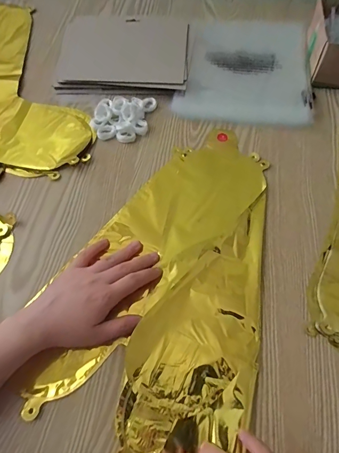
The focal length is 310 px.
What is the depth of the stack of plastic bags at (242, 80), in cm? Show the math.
Endpoints: (172, 99), (312, 99)
Real span ~ 23.5 cm
Apparent span = 312 - 172 = 140 px
Depth = focal length * real span / apparent span = 310 * 23.5 / 140 = 52.0 cm
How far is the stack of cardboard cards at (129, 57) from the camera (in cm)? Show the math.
Endpoints: (60, 51), (186, 54)
Real span ~ 21.9 cm
Apparent span = sqrt((186 - 60)**2 + (54 - 51)**2) = 126 px
Depth = focal length * real span / apparent span = 310 * 21.9 / 126 = 53.9 cm
